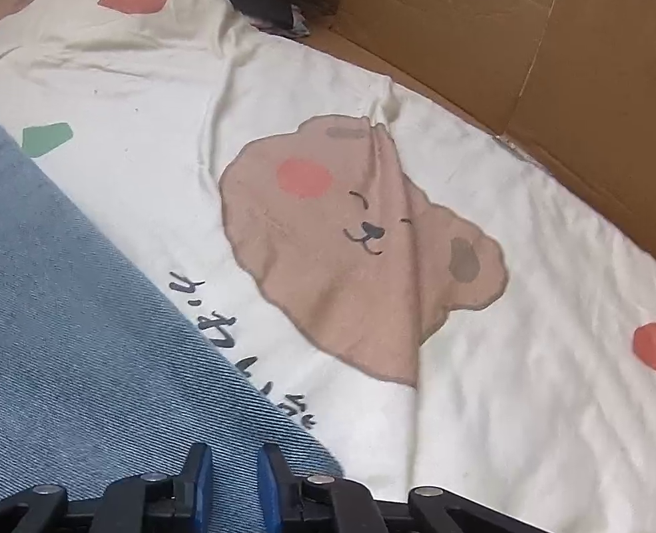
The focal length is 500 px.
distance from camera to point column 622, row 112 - 14.9 in
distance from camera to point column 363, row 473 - 6.8 in
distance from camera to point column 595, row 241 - 13.8 in
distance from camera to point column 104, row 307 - 7.3 in
